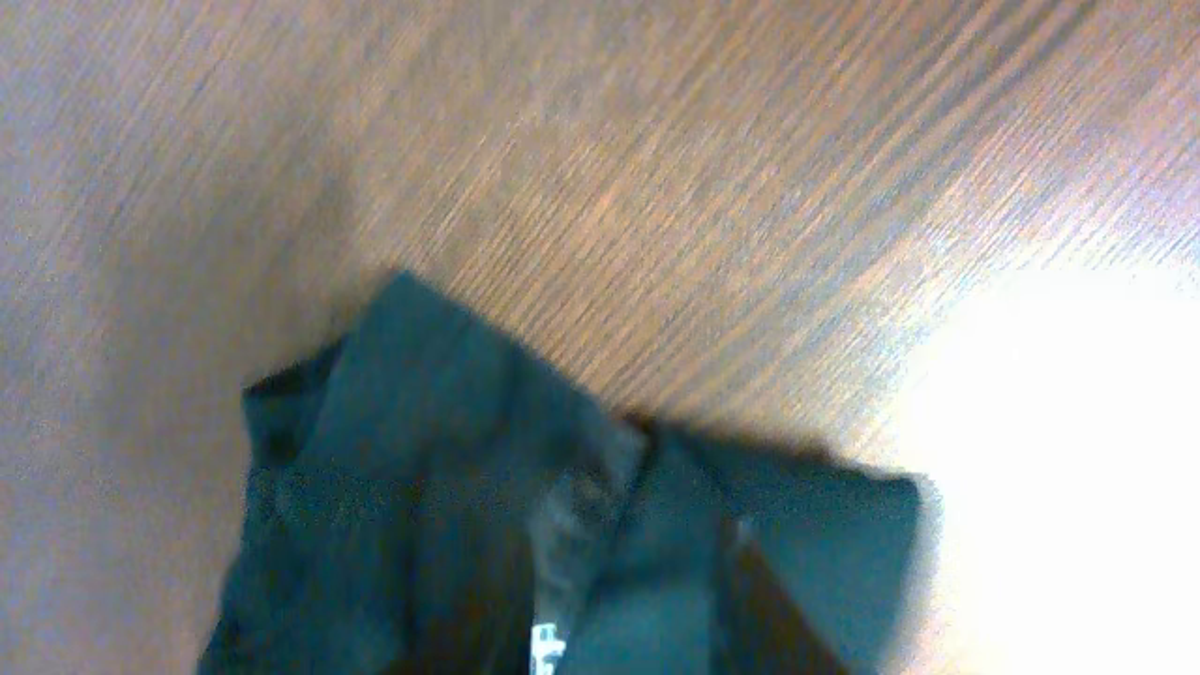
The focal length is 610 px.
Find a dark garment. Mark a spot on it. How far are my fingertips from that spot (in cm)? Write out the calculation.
Where the fingertips would meet: pixel (593, 558), depth ~ 9.5 cm
Dark garment: pixel (422, 430), depth ~ 16.9 cm
Forward = object depth - fingertip depth = 16.9 - 9.5 = 7.4 cm
Right of the fingertips ~ -4.8 cm
Down from the fingertips ~ -0.8 cm
Total distance = sqrt(forward**2 + right**2 + down**2) = sqrt(7.4**2 + (-4.8)**2 + (-0.8)**2) = 8.9 cm
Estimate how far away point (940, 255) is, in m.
0.146
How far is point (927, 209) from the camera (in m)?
0.147
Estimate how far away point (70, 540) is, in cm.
19.2
